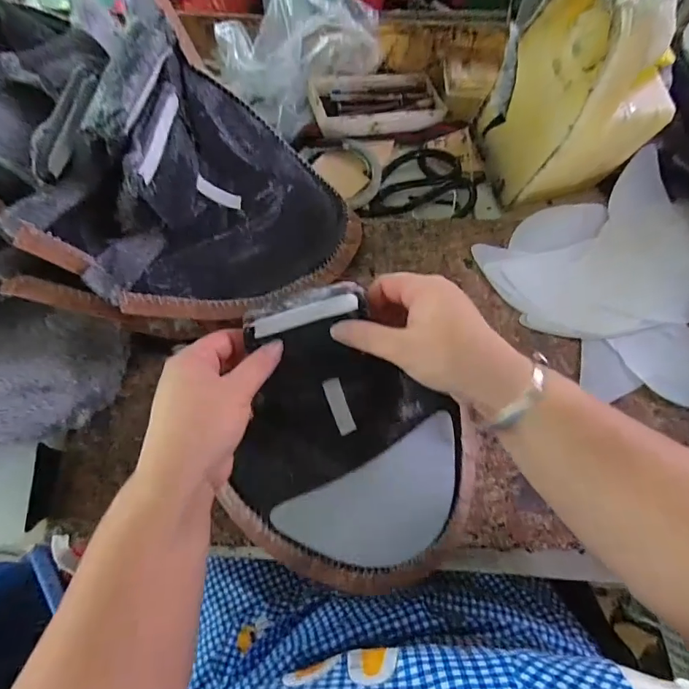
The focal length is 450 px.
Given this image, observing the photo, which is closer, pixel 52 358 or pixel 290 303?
pixel 290 303

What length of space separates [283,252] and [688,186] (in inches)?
16.80

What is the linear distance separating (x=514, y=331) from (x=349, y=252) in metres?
0.165

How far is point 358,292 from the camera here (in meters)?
0.307

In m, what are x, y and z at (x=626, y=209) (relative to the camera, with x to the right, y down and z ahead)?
(0.280, -0.134, 0.444)

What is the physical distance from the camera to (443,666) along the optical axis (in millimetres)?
219

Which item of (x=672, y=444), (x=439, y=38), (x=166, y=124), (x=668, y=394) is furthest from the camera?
(x=439, y=38)

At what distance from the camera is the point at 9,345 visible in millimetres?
338

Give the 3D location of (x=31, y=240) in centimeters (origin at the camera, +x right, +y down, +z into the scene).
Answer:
(-20.2, -6.7, 28.8)

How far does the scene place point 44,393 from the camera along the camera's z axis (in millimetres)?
345

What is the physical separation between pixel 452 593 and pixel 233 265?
0.326m

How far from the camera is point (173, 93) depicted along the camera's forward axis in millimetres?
330

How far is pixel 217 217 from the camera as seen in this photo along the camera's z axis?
0.395 m

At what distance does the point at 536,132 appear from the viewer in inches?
16.48

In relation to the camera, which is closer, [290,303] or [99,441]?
[290,303]

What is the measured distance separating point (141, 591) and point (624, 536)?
271mm

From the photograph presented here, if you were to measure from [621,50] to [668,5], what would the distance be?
37 mm

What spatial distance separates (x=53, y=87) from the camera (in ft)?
1.043

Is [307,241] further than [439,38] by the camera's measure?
No

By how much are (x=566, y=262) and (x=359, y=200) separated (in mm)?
215

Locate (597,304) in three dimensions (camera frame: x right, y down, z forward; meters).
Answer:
(0.229, -0.036, 0.405)

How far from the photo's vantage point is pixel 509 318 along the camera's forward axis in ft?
1.322

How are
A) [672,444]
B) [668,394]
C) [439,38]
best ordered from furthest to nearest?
[439,38] > [668,394] > [672,444]
